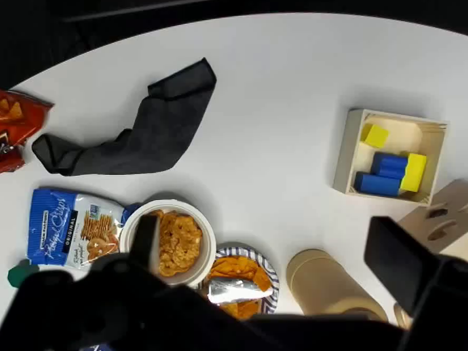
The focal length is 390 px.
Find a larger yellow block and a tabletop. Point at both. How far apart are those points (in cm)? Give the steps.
Larger yellow block: at (413, 172), depth ≈ 62.1 cm
Tabletop: at (270, 99), depth ≈ 64.6 cm
Offset across the image ≈ 25.6 cm
Depth offset = 64.6 − 62.1 = 2.5 cm
Distance = √(offset across the image² + depth offset²) = √(25.6² + 2.5²) = 25.7 cm
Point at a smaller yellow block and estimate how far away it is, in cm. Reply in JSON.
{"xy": [375, 136], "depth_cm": 61.9}
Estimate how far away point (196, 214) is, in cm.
65.1
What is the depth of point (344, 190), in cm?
62.9
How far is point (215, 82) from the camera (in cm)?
64.3
